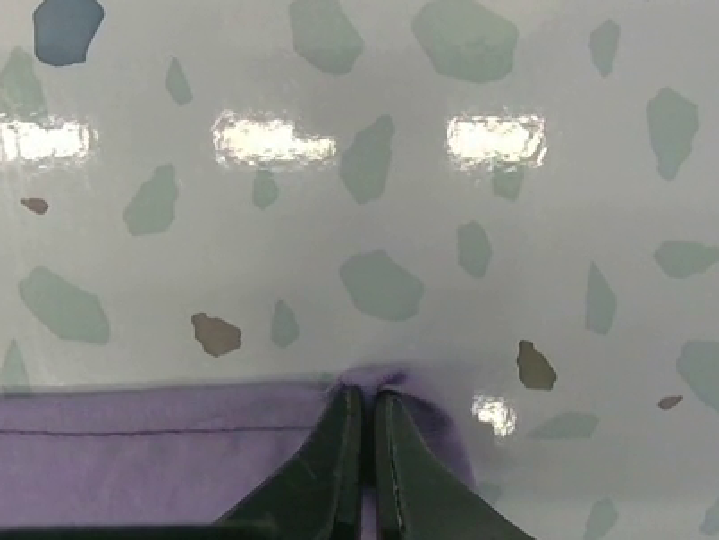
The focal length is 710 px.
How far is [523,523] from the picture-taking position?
0.157 m

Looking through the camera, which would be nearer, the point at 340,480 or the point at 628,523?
the point at 340,480

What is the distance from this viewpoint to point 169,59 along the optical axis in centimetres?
13.8

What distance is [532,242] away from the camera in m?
0.144

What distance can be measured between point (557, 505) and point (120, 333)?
0.340ft

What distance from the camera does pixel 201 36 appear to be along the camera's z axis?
0.449 ft

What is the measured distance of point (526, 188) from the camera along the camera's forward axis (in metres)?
0.141

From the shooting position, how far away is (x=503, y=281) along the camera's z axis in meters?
0.145

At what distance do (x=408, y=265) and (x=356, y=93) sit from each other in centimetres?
3.5

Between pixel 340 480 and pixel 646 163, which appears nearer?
pixel 340 480

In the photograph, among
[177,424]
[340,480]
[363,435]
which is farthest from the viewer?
[177,424]

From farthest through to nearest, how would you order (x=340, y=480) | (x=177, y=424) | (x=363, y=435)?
(x=177, y=424) → (x=363, y=435) → (x=340, y=480)

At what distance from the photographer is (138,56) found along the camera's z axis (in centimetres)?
13.8

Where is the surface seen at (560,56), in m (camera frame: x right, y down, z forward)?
(0.038, -0.041, 0.136)

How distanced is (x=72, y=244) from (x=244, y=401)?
0.048 m

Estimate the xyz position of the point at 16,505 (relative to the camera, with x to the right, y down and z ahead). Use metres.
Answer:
(-0.078, 0.053, 0.157)

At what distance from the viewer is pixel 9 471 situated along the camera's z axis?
0.155 meters

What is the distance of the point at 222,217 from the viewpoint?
0.471 feet

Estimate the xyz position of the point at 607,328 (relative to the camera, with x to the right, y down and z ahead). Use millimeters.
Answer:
(52, 12, 147)

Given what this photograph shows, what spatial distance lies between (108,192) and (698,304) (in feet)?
0.405

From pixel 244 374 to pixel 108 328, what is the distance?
0.030 m

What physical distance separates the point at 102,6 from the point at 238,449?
0.305 ft

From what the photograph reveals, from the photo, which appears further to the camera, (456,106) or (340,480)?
(456,106)
